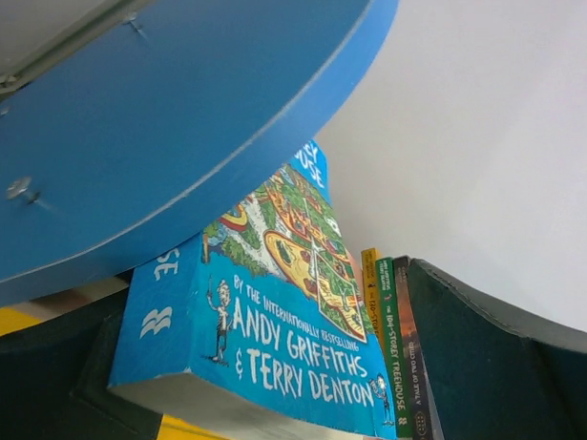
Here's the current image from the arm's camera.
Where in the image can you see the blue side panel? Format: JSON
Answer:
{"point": [177, 115]}
